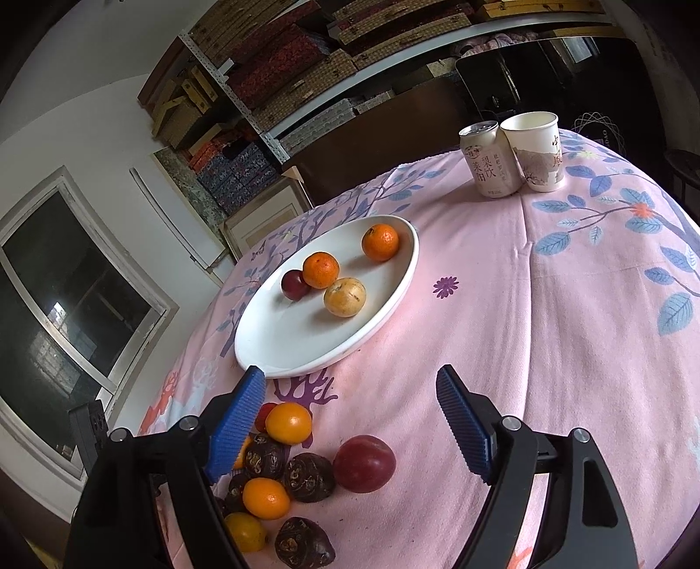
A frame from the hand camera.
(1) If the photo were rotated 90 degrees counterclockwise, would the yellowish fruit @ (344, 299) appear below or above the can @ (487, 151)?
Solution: Below
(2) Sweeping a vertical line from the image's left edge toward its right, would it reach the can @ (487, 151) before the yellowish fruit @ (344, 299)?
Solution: No
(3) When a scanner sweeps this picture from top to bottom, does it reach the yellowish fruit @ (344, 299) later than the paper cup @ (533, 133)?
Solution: Yes
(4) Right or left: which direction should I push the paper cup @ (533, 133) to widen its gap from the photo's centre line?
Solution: Right
